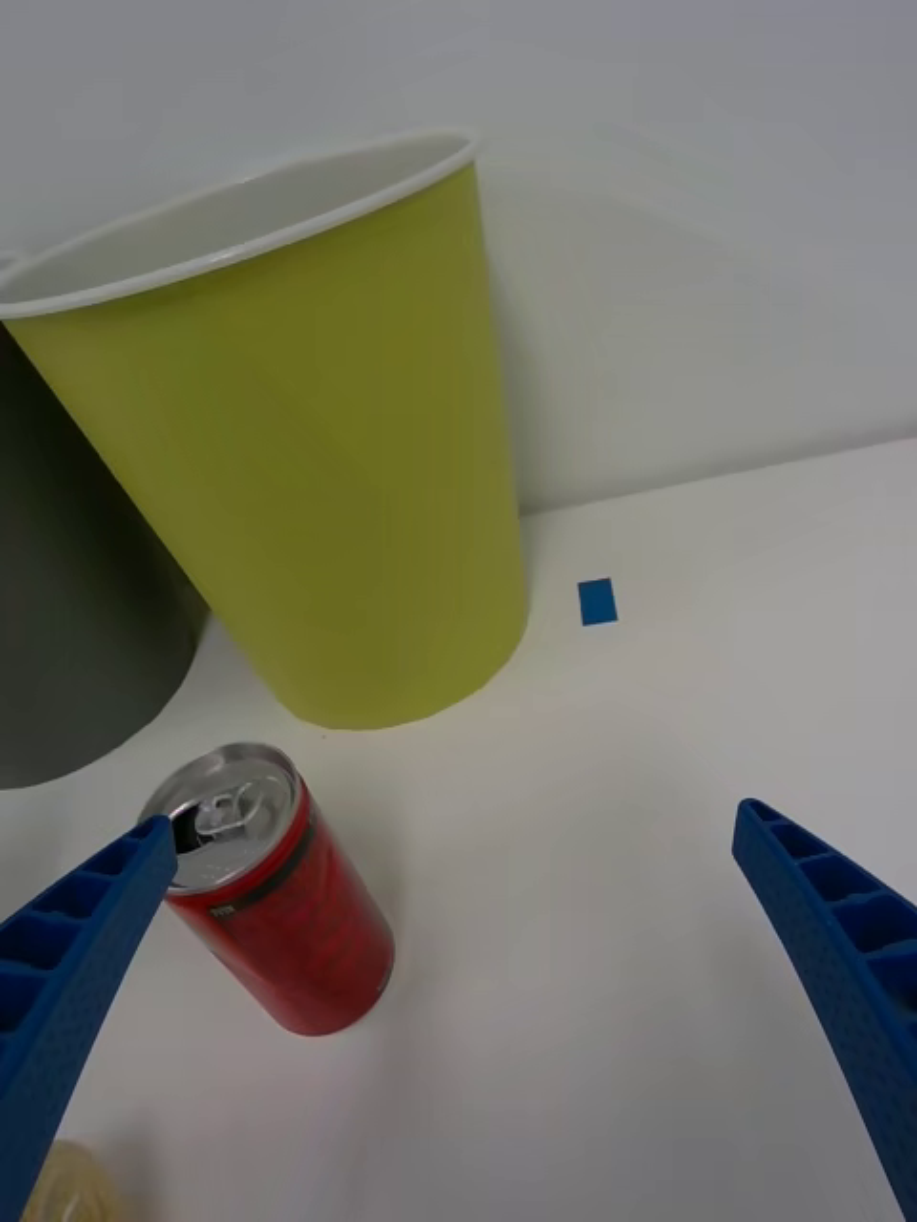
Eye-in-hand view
[request] How much is the width of the red can?
[reply] 0.049 metres.
[request] Find the light green bin. Give the pixel, then the depth in meters.
[reply] (304,442), 0.268 metres
